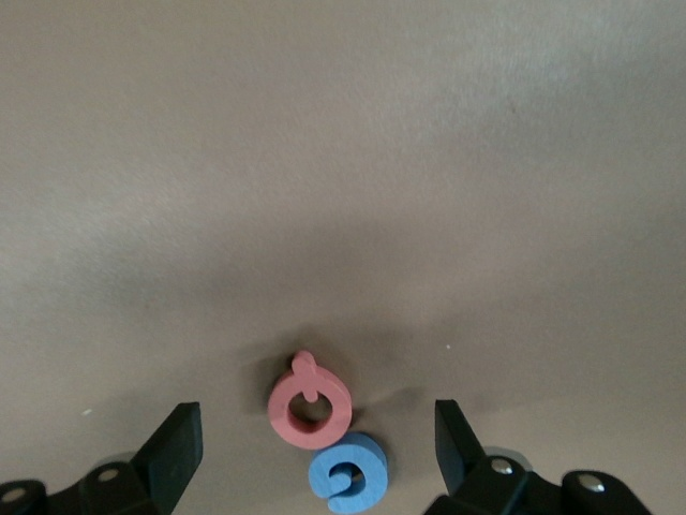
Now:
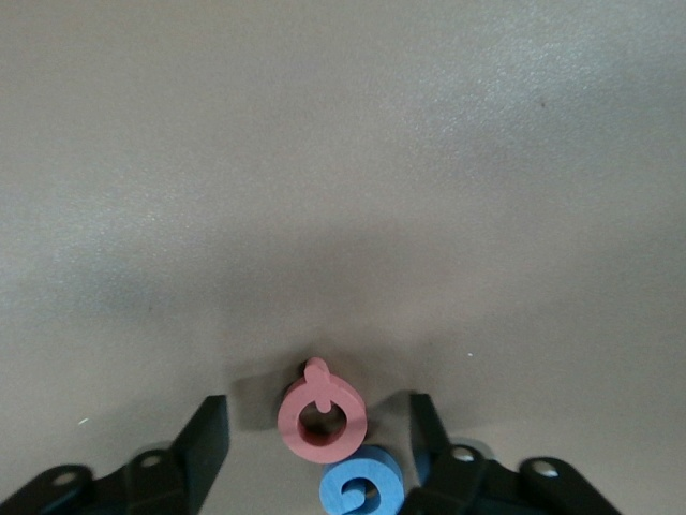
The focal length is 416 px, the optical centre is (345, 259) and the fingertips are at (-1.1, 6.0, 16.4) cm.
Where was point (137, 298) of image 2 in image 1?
[134, 297]
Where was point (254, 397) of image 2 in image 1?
[246, 387]
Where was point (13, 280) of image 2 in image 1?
[17, 281]
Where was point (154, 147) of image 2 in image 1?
[146, 154]
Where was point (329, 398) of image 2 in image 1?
[316, 389]
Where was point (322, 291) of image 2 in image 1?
[309, 287]
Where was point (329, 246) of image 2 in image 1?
[315, 245]
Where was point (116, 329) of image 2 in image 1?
[115, 326]
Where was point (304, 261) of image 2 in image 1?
[293, 260]
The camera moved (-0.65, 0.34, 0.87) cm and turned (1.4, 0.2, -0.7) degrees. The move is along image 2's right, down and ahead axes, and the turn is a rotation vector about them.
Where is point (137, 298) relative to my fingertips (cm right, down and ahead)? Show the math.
Match in image 1: (134, 297)
Lens distortion: small
With the camera's turn undone = (134, 297) rotated by (-1.4, -0.2, 0.7) degrees = (131, 305)
Parallax in y = 305 - 298 = 7 px, too small to triangulate
Depth by eye ≈ 15.4 cm
Right of the camera = (x - centre x) * depth / focal length = (137 - 345) * 15.4 / 416 = -7.7 cm
Down from the camera = (y - centre y) * depth / focal length = (298 - 259) * 15.4 / 416 = 1.4 cm
Offset = (right, down, depth) - fingertips = (-7.7, 1.4, 15.4) - (-1.1, 6.0, 16.4) = (-6.6, -4.6, -1.0) cm
If I closed now, would that point be between the fingertips? no
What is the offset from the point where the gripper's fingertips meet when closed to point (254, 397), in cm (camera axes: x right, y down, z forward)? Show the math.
Match in image 1: (246, 387)
Lens distortion: small
With the camera's turn undone = (246, 387) rotated by (-1.4, -0.2, 0.7) degrees = (242, 397)
Parallax in x = 242 - 254 = -12 px
Pixels from centre = 242 - 345 = -103 px
Depth = (focal length * move right - pixels from centre * move ahead) / parallax = (416 * (-0.65) - (-103) * 0.87) / (-12) = (-270.4 - (-89.61)) / (-12) = -180.79 / (-12) = 15.1 cm
Right of the camera = (x - centre x) * depth / focal length = (254 - 345) * 15.1 / 416 = -3.3 cm
Down from the camera = (y - centre y) * depth / focal length = (397 - 259) * 15.1 / 416 = 5.0 cm
Offset = (right, down, depth) - fingertips = (-3.3, 5.0, 15.1) - (-1.1, 6.0, 16.4) = (-2.2, -1.0, -1.3) cm
If I closed now, would that point be between the fingertips? maybe
